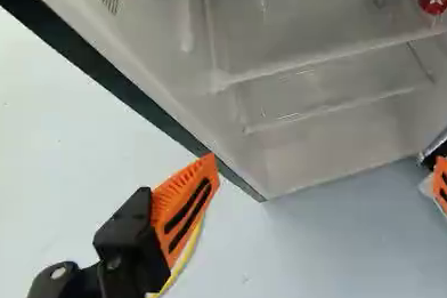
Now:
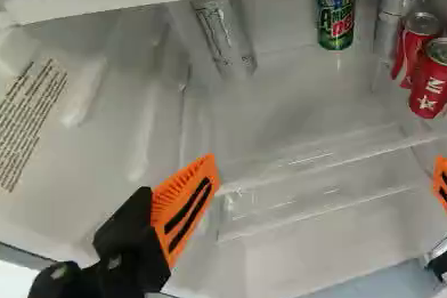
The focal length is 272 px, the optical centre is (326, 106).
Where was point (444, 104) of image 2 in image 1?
out of view
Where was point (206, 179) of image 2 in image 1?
on the gripper
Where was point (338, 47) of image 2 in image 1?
out of view
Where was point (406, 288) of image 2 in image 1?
[404, 178]
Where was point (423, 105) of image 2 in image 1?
[433, 0]
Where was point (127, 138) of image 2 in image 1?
[173, 14]
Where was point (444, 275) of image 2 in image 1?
[437, 166]
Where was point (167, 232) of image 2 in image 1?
on the gripper
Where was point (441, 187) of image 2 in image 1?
on the gripper
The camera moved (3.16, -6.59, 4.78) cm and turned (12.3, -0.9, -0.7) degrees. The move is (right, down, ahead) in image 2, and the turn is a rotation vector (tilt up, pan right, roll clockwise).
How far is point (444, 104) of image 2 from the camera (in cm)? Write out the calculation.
Same point in image 1: out of view, so can't triangulate
Depth by eye ≈ 36.2 cm
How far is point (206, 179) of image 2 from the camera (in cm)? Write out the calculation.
Same point in image 1: it moves with the camera, so can't triangulate
Depth by eye ≈ 16.4 cm
